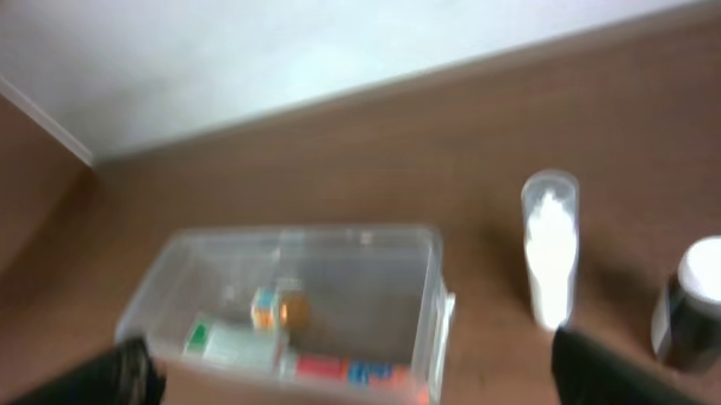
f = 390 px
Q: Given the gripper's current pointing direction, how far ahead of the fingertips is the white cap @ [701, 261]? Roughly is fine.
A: 0.10 m
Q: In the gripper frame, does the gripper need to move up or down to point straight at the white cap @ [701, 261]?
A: down
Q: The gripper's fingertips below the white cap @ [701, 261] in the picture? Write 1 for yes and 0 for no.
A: 1
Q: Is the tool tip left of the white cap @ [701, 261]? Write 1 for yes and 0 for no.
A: 1
